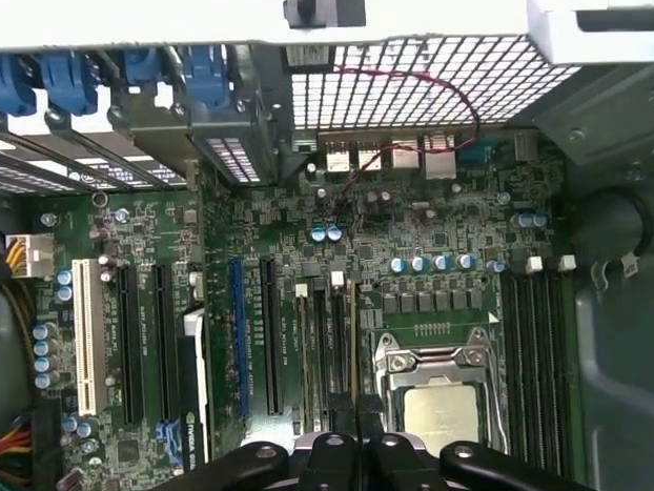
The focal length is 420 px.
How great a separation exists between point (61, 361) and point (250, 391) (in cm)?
10.9

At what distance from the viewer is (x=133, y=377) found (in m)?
0.232

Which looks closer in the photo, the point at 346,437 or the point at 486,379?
the point at 346,437

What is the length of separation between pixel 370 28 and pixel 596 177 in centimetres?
18.9

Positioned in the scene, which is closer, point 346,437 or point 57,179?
point 346,437

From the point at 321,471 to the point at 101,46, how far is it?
0.358ft

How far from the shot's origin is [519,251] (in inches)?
9.68

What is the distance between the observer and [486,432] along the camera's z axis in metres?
0.243

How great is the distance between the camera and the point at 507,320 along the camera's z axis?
0.822 ft

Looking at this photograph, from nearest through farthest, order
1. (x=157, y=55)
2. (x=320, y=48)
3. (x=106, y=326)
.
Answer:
(x=320, y=48) < (x=157, y=55) < (x=106, y=326)

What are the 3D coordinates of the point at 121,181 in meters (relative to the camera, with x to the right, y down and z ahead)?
(-0.109, -0.034, 0.220)

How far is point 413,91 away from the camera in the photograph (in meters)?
0.171

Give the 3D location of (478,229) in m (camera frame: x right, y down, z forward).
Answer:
(0.093, -0.010, 0.254)

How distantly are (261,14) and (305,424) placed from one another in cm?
21.4

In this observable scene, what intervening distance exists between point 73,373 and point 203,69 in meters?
0.202

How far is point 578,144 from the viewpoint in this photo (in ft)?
0.641

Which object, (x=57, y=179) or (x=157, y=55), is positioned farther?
(x=57, y=179)

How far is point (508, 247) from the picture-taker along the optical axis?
25.5 cm

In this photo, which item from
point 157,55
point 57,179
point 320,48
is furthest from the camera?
point 57,179

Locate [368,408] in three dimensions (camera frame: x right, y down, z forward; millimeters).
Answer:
(14, 54, 137)

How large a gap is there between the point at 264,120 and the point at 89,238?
146 millimetres

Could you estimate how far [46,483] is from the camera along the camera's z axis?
217 mm

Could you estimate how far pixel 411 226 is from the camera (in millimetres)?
252
